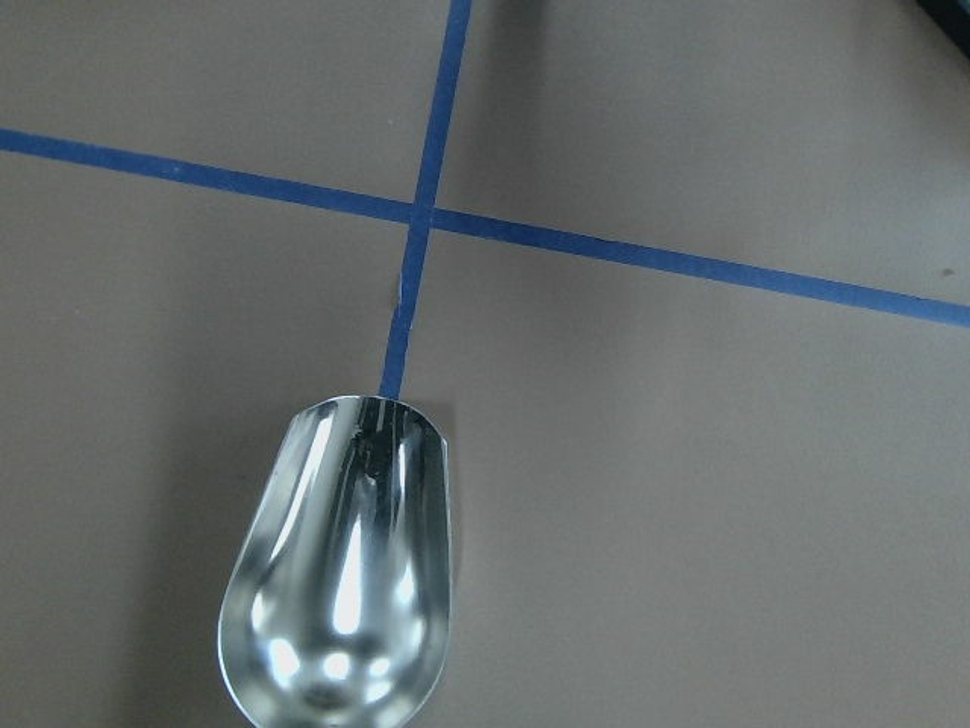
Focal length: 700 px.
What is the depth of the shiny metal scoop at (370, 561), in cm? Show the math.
Actual size ≈ 9.3 cm
Opposite edges: (237, 561), (449, 561)
Size in pixels = 449 − 237 = 212 px
Depth = focal length × actual size ÷ size in pixels = 700 × 9.3 ÷ 212 = 30.7 cm
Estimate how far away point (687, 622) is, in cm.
34.1
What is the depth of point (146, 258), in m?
0.332
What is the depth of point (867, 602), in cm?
34.4
